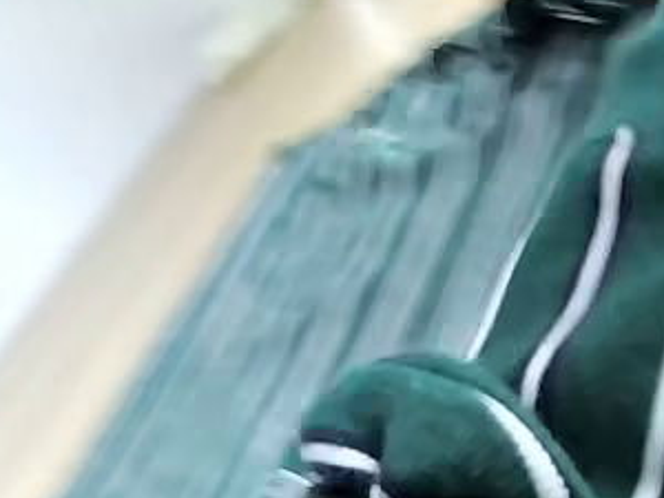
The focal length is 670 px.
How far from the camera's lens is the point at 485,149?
0.306m

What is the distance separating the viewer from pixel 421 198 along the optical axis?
0.312 metres

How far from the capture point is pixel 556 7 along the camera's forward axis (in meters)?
0.339

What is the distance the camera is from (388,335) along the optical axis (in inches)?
10.41

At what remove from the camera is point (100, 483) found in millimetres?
340

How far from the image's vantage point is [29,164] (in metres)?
0.775

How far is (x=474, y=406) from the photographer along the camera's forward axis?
7.4 centimetres

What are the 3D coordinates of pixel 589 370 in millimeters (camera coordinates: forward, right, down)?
(89, 36, 16)

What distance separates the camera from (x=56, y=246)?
77.2 cm

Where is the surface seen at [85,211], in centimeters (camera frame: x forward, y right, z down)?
(80.1, -27.4, -3.7)

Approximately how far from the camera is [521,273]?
0.372 feet
